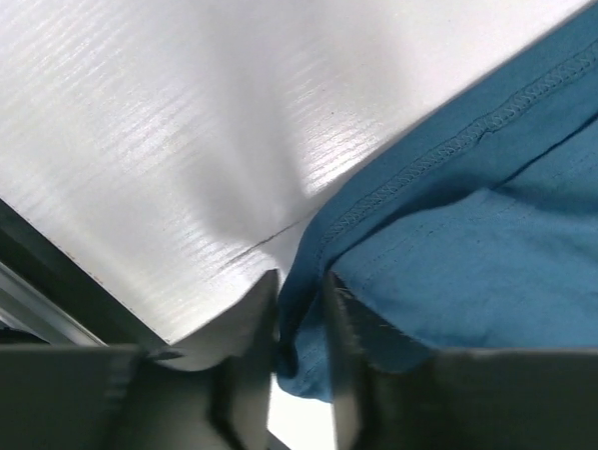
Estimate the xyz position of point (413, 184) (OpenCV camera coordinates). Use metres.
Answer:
(0.043, -0.015, 0.147)

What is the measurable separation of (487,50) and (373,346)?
113mm

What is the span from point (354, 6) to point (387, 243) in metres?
0.09

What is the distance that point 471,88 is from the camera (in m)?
0.14

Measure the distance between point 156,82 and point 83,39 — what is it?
0.02 metres

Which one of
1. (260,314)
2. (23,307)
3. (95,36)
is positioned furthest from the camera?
(23,307)

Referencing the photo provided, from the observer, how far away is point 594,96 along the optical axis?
14.0cm

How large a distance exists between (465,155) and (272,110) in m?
0.07

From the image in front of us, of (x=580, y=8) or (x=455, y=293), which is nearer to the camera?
(x=580, y=8)

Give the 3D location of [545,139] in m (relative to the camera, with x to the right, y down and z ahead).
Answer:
(0.093, -0.032, 0.146)

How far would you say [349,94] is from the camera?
0.14 m

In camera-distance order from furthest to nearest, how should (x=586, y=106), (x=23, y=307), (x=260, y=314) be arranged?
(x=23, y=307) > (x=586, y=106) > (x=260, y=314)

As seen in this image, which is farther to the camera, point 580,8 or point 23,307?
point 23,307

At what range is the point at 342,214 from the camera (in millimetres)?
148

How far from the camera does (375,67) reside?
0.434 ft

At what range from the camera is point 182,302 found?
17.1 centimetres

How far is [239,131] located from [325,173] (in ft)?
0.12

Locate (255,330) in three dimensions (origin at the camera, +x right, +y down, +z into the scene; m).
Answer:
(-0.010, 0.025, 0.090)

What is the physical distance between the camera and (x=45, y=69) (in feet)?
0.40

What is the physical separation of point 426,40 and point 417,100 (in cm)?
1.9

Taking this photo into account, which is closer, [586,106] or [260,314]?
[260,314]

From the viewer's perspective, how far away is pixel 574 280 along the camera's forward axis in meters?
0.17

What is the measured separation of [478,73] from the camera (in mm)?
136
